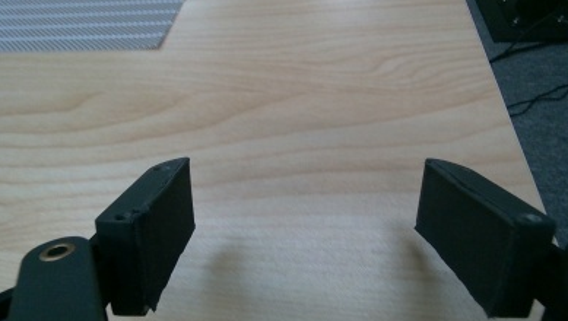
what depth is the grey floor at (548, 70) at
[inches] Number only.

43.0

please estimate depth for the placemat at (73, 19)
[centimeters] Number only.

21.3

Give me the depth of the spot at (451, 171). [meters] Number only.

0.083

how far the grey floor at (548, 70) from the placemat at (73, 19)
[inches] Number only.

54.6

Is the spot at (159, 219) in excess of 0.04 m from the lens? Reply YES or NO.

YES.

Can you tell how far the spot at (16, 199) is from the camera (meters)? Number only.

0.136

